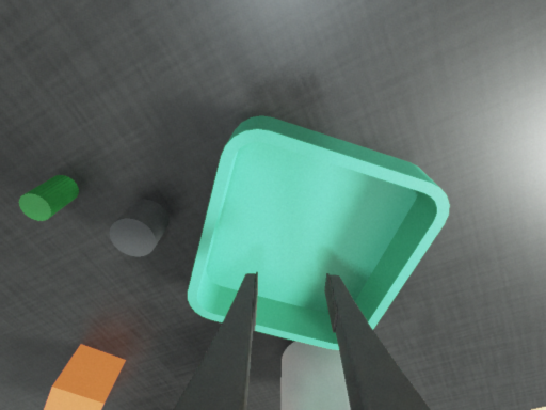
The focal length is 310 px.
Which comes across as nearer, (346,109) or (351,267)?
(346,109)

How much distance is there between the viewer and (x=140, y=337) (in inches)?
9.10

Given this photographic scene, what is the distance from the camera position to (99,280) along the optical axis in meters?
0.206

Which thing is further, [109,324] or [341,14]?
[109,324]

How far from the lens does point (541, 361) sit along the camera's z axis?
0.745 ft

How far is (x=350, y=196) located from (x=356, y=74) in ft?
0.200

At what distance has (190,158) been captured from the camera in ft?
0.539

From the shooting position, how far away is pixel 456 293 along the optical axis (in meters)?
0.200

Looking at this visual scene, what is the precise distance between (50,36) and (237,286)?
160mm

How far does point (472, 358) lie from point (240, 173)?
0.713 feet

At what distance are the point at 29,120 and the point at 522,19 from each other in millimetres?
231

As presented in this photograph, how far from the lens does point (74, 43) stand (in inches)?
5.54

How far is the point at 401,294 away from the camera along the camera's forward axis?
20.2 cm

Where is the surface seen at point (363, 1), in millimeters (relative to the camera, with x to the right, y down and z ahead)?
(37, -84, 129)

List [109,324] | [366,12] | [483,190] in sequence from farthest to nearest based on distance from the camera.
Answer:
[109,324]
[483,190]
[366,12]

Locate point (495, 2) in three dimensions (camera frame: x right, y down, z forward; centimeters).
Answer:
(9.1, -8.3, 12.8)

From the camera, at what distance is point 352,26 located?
13.4cm
